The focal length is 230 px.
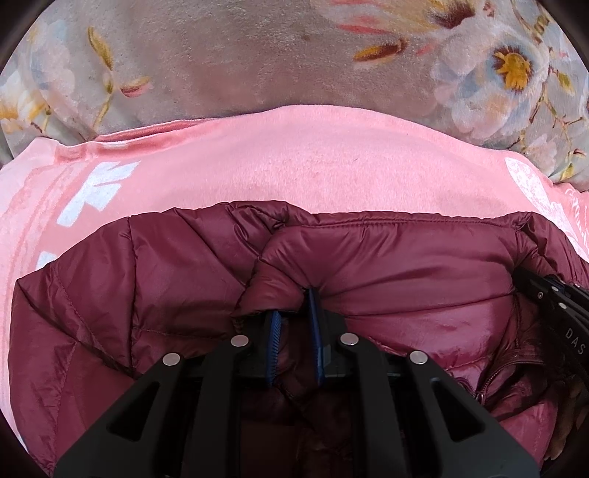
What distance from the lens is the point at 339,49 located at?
0.15 m

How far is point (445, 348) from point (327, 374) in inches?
2.90

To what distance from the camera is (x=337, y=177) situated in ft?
0.49

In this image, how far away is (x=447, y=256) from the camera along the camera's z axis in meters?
0.11

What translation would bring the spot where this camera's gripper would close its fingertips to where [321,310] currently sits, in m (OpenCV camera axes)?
(0.012, -0.004, -0.037)

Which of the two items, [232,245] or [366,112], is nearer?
[232,245]

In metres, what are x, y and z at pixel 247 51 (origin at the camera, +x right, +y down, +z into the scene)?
(-0.042, -0.168, 0.148)

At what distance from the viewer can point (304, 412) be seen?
0.08 metres

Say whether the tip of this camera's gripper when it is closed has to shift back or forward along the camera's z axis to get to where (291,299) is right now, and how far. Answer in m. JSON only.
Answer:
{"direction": "back", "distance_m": 0.028}

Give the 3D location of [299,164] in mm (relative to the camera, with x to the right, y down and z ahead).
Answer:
(3, -53, 157)

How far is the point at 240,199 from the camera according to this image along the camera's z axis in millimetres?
143

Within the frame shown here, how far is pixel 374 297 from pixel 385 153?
121 millimetres

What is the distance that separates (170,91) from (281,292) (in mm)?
233

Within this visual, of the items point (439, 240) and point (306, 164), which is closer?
point (439, 240)

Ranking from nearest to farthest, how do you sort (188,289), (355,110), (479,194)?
(188,289) → (479,194) → (355,110)

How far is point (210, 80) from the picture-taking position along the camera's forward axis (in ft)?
0.57

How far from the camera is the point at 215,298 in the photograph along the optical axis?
0.10 metres

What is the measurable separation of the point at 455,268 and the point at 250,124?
0.685ft

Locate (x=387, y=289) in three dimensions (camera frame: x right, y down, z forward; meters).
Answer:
(0.046, 0.025, 0.103)

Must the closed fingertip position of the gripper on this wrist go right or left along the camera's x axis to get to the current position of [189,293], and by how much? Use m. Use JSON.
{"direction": "left", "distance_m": 0.051}

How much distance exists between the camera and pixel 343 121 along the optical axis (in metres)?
0.19

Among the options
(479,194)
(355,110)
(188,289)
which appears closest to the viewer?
(188,289)

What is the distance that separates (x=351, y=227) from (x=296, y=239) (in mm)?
29

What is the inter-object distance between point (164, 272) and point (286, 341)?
0.230 ft

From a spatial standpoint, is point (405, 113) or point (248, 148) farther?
point (405, 113)

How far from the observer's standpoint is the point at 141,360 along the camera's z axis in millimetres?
84

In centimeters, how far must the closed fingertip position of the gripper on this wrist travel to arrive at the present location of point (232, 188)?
8.3
